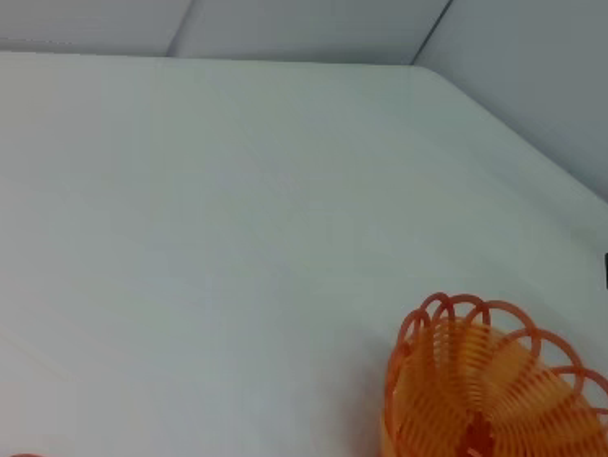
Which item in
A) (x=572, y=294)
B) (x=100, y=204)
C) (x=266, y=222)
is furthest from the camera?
(x=572, y=294)

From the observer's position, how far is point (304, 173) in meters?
0.656

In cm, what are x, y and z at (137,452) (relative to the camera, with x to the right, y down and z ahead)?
(-6.3, 8.5, 37.5)

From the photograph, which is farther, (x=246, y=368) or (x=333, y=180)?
(x=333, y=180)

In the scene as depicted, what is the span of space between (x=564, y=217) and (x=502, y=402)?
1.230 ft

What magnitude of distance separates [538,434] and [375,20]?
495 millimetres

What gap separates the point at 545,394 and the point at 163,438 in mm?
212

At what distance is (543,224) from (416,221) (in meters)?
0.168

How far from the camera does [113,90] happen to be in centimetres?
61.8

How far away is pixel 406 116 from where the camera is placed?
861 millimetres

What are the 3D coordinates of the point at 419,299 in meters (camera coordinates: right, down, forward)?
(0.069, 0.043, 0.593)

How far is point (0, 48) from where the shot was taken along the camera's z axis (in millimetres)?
582

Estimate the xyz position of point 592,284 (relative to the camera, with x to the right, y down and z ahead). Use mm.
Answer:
(218, 43, 753)

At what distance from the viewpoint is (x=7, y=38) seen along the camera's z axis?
58.0 centimetres

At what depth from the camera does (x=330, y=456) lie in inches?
16.96

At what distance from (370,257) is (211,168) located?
11.1cm

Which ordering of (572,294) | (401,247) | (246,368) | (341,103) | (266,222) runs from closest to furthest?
(246,368) → (266,222) → (401,247) → (572,294) → (341,103)

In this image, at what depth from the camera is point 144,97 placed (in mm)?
631

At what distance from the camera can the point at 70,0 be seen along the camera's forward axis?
1.959ft

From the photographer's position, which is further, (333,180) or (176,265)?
(333,180)

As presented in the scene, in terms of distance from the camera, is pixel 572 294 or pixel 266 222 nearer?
pixel 266 222

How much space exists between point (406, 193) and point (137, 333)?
0.329 m

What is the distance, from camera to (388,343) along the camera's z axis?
21.01 inches
